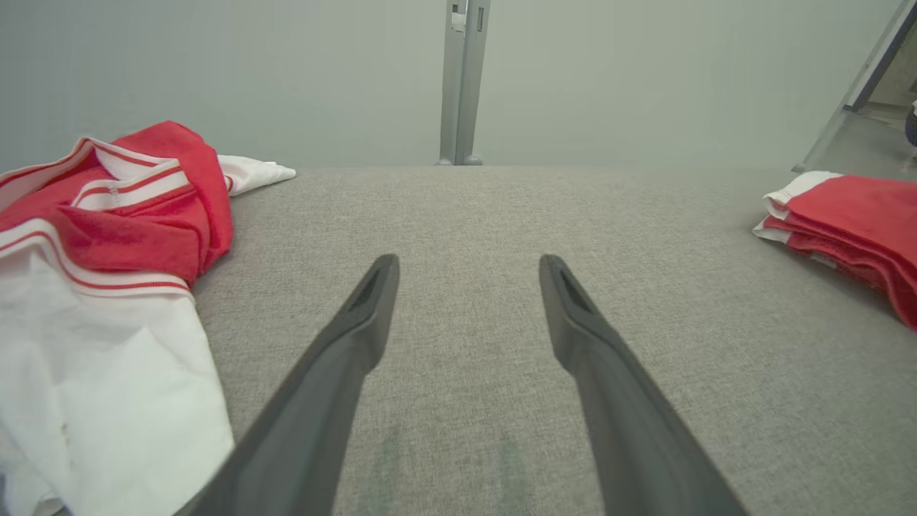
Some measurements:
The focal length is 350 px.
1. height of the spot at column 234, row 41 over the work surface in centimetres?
5.1 centimeters.
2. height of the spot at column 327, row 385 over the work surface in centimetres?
9.3 centimeters.
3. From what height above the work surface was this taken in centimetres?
15.7 centimeters.
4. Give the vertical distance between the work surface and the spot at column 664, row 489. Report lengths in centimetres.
9.9 centimeters.
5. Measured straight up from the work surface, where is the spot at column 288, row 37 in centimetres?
5.8 centimeters.
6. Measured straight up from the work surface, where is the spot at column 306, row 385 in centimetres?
9.5 centimeters.
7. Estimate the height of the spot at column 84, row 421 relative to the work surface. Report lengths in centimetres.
1.9 centimeters.
